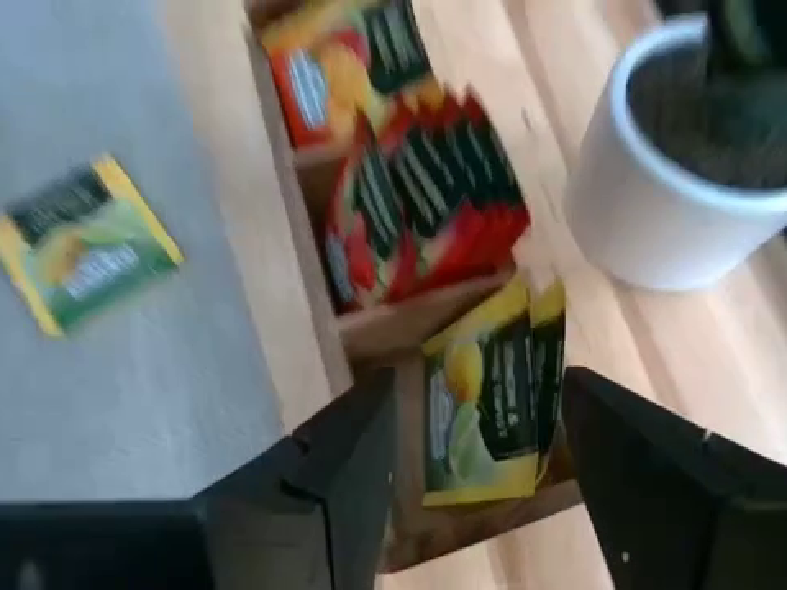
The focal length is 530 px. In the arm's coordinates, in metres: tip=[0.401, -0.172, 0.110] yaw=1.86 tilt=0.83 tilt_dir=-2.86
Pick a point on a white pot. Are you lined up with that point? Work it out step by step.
White pot: pixel (718, 164)
Spot straight below the gripper: (471, 444)
Gap right in the picture ~ 0.095 m
Gap up in the picture ~ 0.101 m
Picture right, in the arm's axes = (cos(yaw), sin(yaw)) = (cos(1.86), sin(1.86)) = (-0.285, 0.958)
Picture up, in the arm's axes = (-sin(yaw), cos(yaw)) = (-0.958, -0.285)
Move = gap right * picture right + gap up * picture up = 0.095 * (-0.285, 0.958) + 0.101 * (-0.958, -0.285) = (-0.124, 0.062) m
New position = tip + move = (0.401, -0.172) + (-0.124, 0.062) = (0.277, -0.110) m
Distance to move = sqrt((-0.124)**2 + 0.062**2) = 0.139 m
Lined up (within 0.02 m)? 0.139 >= 0.02, so no
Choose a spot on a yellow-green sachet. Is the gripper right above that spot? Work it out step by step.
Yellow-green sachet: pixel (82, 246)
Spot straight below the gripper: (471, 444)
Gap right in the picture ~ -0.179 m
Gap up in the picture ~ 0.099 m
Picture right, in the arm's axes = (cos(yaw), sin(yaw)) = (cos(1.86), sin(1.86)) = (-0.285, 0.958)
Picture up, in the arm's axes = (-sin(yaw), cos(yaw)) = (-0.958, -0.285)
Move = gap right * picture right + gap up * picture up = -0.179 * (-0.285, 0.958) + 0.099 * (-0.958, -0.285) = (-0.044, -0.200) m
New position = tip + move = (0.401, -0.172) + (-0.044, -0.200) = (0.357, -0.372) m
Distance to move = sqrt((-0.044)**2 + (-0.200)**2) = 0.205 m
Lined up (within 0.02 m)? 0.205 >= 0.02, so no
